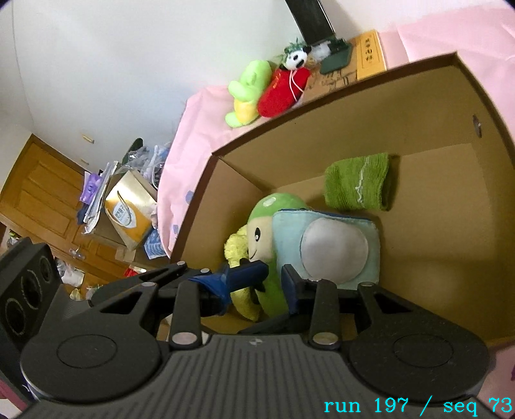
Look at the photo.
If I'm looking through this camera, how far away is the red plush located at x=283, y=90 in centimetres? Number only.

45.5

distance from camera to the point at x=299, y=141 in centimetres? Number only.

26.2

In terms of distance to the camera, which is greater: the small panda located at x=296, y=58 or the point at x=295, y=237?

small panda located at x=296, y=58

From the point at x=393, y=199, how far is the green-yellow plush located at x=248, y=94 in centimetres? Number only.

39.2

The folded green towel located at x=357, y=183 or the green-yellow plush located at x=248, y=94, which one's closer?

folded green towel

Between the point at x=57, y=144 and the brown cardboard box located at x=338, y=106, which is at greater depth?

point at x=57, y=144

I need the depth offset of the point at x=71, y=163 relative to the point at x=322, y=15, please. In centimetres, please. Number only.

141.7

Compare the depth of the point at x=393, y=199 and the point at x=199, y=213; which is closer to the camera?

point at x=393, y=199

